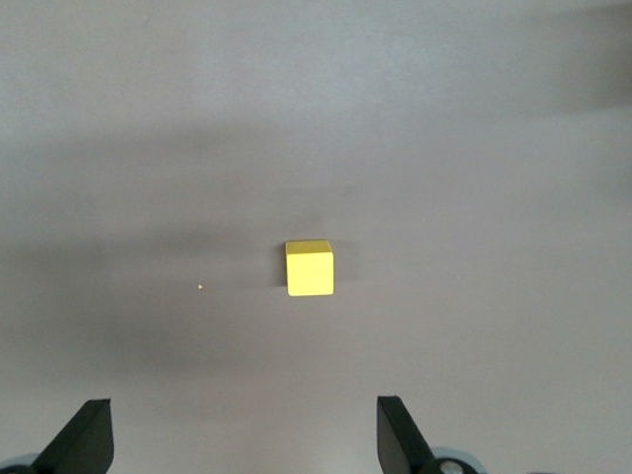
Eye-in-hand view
the yellow block real width (mm): 49
